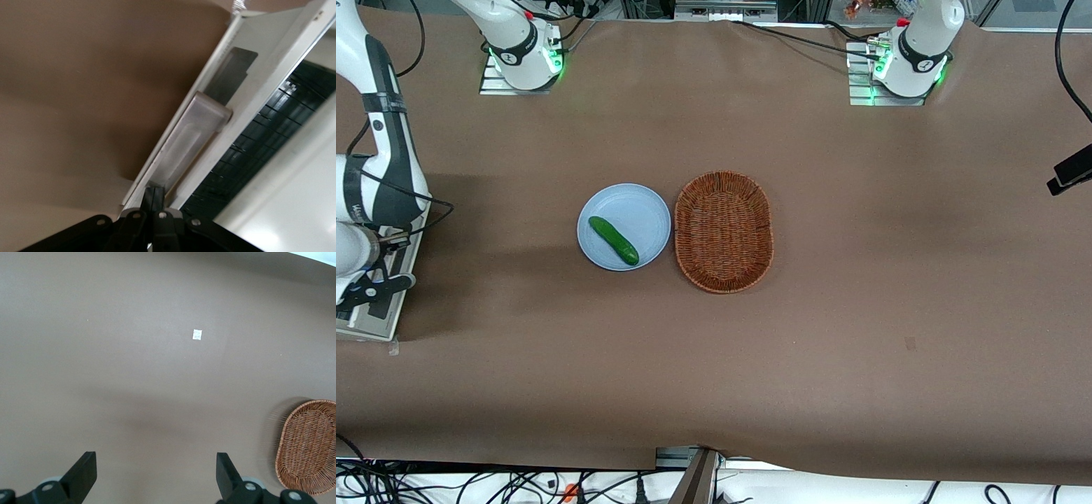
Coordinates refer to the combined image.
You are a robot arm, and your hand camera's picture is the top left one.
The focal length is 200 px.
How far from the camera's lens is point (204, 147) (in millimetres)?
146

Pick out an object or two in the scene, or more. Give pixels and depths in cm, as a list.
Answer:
- oven door (251,89): 12.9 cm
- brushed silver handle (191,138): 14.7 cm

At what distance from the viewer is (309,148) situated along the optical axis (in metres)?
0.126

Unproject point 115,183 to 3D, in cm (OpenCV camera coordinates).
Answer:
(-10.6, 11.0, 38.7)

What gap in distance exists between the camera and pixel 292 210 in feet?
0.521

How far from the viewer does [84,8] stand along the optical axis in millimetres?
229

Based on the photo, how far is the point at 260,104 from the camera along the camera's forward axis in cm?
12.5

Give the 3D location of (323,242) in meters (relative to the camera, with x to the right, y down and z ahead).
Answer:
(0.159, 0.122, 0.209)

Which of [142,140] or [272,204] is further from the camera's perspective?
[142,140]

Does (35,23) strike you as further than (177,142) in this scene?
Yes

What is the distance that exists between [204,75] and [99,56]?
14.1 cm

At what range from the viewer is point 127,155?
1.172ft

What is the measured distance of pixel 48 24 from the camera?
0.230 m

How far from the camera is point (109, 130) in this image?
0.322m

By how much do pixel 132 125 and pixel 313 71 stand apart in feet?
0.801

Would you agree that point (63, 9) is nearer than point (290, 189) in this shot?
No

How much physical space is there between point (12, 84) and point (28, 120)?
5.3cm

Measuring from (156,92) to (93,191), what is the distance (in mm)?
232
